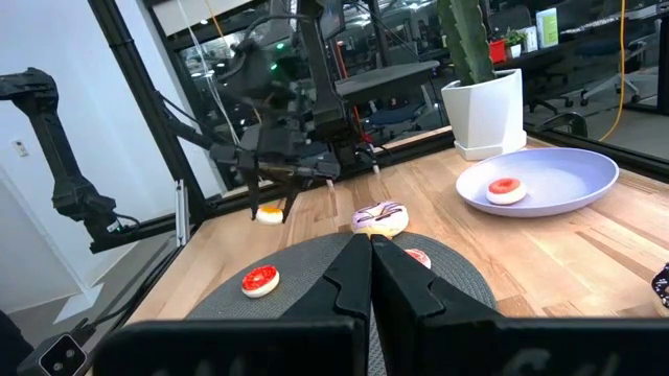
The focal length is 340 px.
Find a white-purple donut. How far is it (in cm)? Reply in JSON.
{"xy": [382, 219], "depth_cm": 47.0}
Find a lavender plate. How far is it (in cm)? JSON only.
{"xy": [568, 177], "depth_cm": 47.4}
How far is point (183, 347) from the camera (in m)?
0.035
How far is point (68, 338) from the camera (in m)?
0.410
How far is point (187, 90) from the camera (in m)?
3.484
